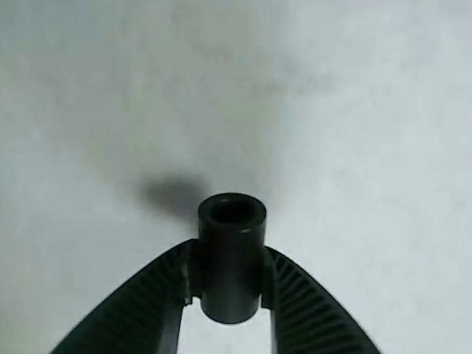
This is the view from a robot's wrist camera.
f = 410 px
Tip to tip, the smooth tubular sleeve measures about 4.2 cm.
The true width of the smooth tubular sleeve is 1.9 cm.
